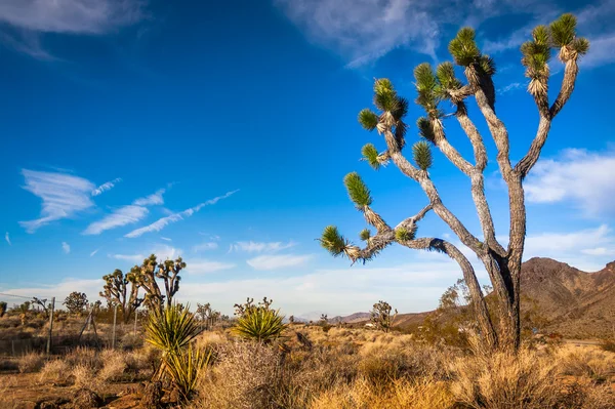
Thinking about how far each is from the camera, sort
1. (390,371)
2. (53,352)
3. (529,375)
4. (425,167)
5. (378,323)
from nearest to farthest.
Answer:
(529,375) → (390,371) → (425,167) → (53,352) → (378,323)

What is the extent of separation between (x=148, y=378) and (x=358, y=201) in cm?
807

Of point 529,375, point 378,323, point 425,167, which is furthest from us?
point 378,323

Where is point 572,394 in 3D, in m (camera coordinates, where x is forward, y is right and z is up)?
(6.29, 3.96, -2.83)

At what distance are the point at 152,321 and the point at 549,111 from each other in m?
11.2

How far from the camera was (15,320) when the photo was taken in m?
33.7

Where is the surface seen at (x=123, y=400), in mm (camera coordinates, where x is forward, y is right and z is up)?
(8555, -3736, -3975)

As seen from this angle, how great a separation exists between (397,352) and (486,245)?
207 inches

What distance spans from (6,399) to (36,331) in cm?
2367

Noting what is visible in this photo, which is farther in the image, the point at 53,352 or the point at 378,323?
the point at 378,323

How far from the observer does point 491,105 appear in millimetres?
11570

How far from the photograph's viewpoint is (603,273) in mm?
60656

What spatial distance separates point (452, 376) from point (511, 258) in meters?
3.55

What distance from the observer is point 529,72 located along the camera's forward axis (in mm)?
10711

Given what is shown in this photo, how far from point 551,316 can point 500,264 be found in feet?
156

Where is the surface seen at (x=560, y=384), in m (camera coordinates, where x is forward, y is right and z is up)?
(6.11, 3.66, -2.61)

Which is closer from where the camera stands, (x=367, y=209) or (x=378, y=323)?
(x=367, y=209)

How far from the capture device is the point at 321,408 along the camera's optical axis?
5.13 meters

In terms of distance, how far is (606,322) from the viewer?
36000 millimetres

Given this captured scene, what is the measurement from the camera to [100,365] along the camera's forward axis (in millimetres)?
14172

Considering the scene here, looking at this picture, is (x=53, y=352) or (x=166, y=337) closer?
(x=166, y=337)

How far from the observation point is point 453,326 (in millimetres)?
16453

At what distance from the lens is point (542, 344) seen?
648 inches
